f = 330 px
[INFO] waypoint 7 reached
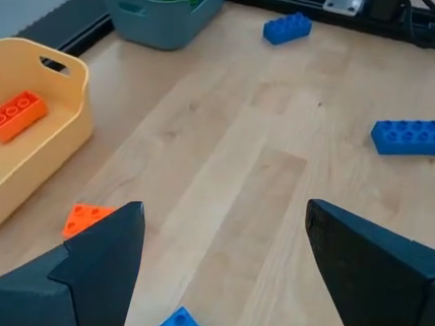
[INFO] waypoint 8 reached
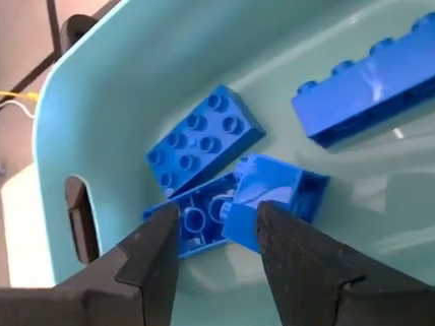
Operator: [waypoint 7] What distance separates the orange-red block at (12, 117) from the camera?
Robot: 13.8 inches
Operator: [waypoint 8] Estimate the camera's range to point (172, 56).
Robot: 6.2 inches
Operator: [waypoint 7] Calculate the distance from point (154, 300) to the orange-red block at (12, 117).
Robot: 10.1 inches
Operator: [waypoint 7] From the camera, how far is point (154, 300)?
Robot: 10.0 inches
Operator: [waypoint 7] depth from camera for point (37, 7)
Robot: 85.2 inches
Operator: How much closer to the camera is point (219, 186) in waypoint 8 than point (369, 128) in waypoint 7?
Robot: 8.3 inches
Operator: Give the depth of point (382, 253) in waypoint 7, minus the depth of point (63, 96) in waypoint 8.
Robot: -3.1 inches
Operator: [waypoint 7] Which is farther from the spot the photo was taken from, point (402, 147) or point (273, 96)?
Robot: Point (273, 96)
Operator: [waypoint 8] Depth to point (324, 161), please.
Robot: 6.3 inches
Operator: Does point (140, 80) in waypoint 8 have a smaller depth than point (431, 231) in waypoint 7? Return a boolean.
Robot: True
